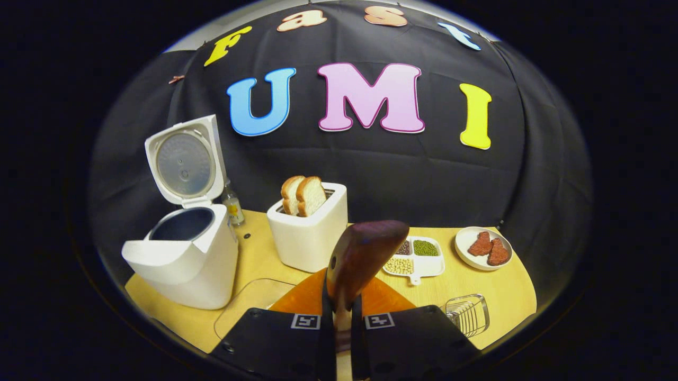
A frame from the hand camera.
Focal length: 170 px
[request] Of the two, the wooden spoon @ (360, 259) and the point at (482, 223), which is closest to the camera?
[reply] the wooden spoon @ (360, 259)
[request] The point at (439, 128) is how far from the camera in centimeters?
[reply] about 48.5 cm
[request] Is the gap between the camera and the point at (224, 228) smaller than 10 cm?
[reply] no
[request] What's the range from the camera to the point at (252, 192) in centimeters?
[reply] about 66.1 cm
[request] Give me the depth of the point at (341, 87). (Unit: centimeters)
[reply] about 47.1 cm
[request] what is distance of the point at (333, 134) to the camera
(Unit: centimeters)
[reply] about 54.4 cm
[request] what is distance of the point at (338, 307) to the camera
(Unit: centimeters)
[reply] about 8.4 cm
